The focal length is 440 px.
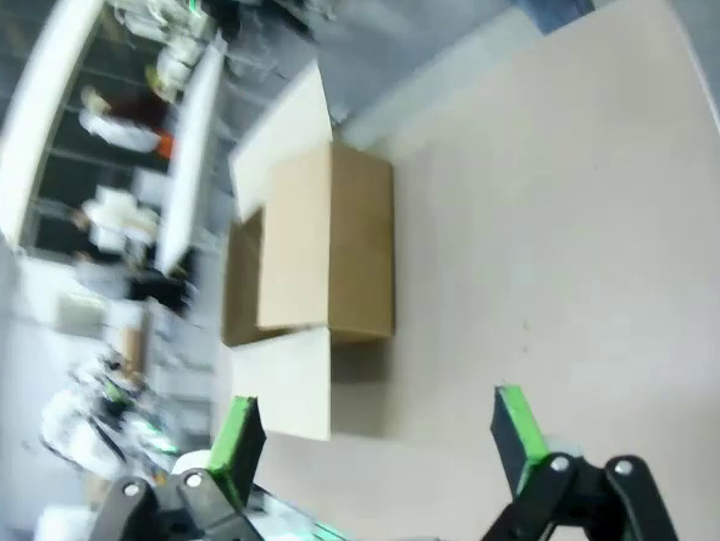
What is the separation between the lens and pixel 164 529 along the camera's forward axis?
86 millimetres

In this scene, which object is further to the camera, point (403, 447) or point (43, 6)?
point (43, 6)

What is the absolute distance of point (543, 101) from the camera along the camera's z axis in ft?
1.370

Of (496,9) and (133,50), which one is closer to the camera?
(496,9)

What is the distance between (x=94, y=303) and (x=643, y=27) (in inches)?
198.46

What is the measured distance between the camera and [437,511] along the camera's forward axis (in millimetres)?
444

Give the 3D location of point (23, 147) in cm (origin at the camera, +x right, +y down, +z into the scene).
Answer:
(-353.8, -130.9, 358.0)

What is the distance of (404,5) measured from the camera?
2259mm

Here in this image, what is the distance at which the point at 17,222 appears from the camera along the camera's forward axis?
3.548 m

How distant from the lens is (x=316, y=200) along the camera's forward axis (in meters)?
0.546

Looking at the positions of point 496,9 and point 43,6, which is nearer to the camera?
point 496,9

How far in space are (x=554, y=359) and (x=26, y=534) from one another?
18.169 ft

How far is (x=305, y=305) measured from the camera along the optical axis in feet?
1.714

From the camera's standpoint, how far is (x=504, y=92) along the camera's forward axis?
0.465m

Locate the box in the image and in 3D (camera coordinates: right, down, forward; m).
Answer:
(321, 247), at (-0.046, -0.028, 0.524)

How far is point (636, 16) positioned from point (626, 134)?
5.34 inches

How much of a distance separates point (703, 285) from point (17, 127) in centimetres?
531.2

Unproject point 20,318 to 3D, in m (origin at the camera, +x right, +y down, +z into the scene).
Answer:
(-3.620, 0.500, 3.716)
